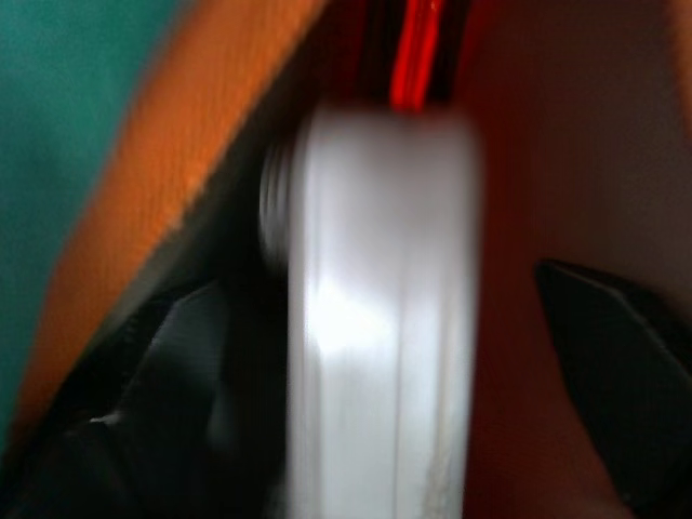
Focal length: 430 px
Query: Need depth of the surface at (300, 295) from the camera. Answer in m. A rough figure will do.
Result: Depth: 0.07 meters.
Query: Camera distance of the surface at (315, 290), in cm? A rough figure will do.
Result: Somewhere near 7 centimeters.
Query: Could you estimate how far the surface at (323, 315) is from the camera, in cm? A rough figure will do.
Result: Maybe 7 centimeters.
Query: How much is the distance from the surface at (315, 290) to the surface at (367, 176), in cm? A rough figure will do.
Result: roughly 2 centimeters
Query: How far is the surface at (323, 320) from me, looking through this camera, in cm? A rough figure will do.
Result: Around 7 centimeters.
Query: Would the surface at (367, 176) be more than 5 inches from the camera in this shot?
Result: Nope.
